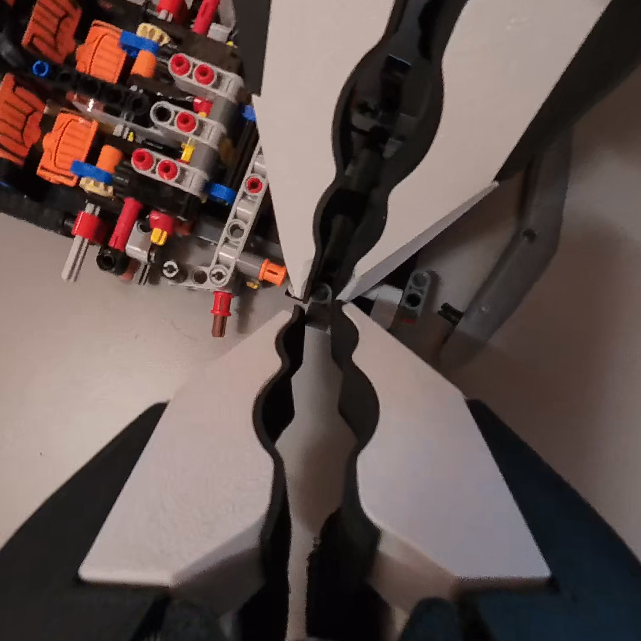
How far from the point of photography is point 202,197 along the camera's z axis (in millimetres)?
156

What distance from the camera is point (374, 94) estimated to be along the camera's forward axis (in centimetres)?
18.0

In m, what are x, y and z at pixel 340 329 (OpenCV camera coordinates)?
(0.005, 0.003, 0.123)

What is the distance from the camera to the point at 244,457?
0.261 ft

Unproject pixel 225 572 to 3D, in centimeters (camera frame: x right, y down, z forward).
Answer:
(-1.4, 3.6, 6.4)

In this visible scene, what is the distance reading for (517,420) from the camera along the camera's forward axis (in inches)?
7.05

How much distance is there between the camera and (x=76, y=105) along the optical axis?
0.16 metres

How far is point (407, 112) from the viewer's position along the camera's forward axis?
17.1cm

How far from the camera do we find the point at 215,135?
6.08 inches

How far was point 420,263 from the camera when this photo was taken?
0.18 meters

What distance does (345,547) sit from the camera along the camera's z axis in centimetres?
17.4

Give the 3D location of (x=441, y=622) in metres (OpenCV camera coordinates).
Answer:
(0.015, 0.037, 0.055)
